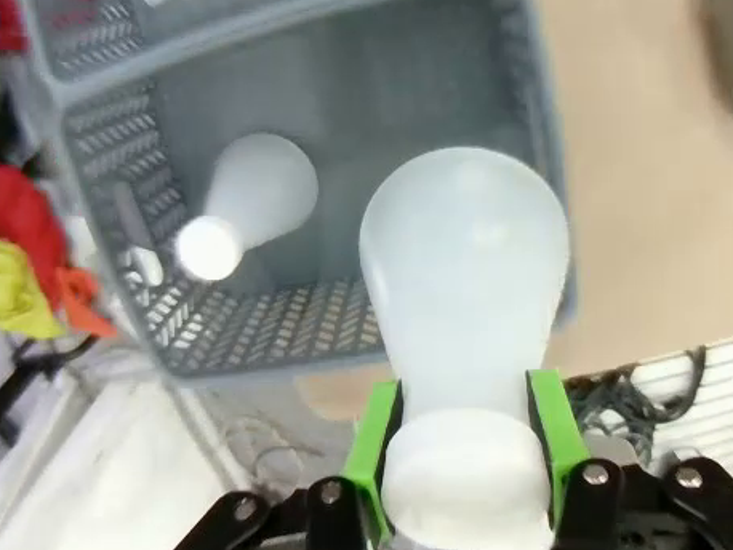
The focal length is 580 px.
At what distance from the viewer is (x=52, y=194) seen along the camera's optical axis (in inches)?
55.40

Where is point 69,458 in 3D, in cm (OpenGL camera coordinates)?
(-85.1, -52.3, -145.8)

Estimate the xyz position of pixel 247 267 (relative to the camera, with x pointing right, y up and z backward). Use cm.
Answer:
(-10.5, 0.6, -50.6)

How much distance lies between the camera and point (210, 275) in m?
0.349

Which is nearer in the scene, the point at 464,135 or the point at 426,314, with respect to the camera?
the point at 426,314

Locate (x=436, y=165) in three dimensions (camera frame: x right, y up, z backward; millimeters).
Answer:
(24, 38, -197)

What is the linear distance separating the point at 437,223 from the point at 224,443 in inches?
72.61

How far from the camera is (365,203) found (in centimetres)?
46.2

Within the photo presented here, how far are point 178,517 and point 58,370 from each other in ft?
2.235

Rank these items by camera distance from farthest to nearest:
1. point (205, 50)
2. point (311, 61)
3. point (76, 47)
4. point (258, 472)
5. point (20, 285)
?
point (258, 472), point (20, 285), point (311, 61), point (76, 47), point (205, 50)

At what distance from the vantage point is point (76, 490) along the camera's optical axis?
1.308 m

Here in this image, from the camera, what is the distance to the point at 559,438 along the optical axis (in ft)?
0.366

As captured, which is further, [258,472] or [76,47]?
[258,472]

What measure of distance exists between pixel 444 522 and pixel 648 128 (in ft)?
1.299

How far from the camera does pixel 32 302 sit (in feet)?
4.502

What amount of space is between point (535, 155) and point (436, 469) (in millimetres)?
329

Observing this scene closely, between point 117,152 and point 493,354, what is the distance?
35.4 centimetres

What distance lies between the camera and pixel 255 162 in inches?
16.10

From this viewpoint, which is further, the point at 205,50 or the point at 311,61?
the point at 311,61

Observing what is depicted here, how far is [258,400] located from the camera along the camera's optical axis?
1.751 metres

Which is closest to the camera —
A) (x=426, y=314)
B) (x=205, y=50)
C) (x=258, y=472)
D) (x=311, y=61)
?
(x=426, y=314)

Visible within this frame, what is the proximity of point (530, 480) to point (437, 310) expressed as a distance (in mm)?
59

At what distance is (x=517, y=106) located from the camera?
0.410 metres
